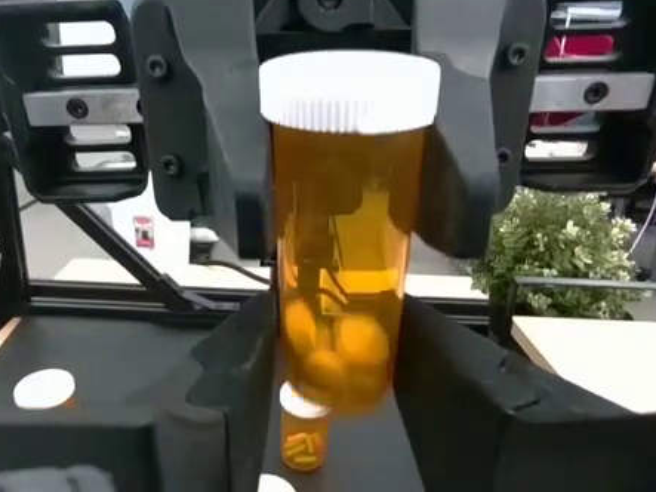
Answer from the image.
**Cropping away the upper part of the picture bit by bit, which of the white cap at column 363, row 92 or the tiny translucent orange pill bottle at column 304, row 417 is the last to remain? Format: JSON**
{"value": "the tiny translucent orange pill bottle"}

**With only the camera's flash as light, would the tiny translucent orange pill bottle at column 304, row 417 receive less flash light than the white cap at column 363, row 92? Format: JSON**
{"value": "yes"}

**If a gradient fades the image to black at its top edge, which of the tiny translucent orange pill bottle at column 304, row 417 or the white cap at column 363, row 92 would be dimmed more? Format: JSON**
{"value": "the white cap"}

**If the tiny translucent orange pill bottle at column 304, row 417 were picked up and set down right beside the white cap at column 363, row 92, would it have moved mostly toward the camera or away from the camera? Format: JSON**
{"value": "toward the camera"}

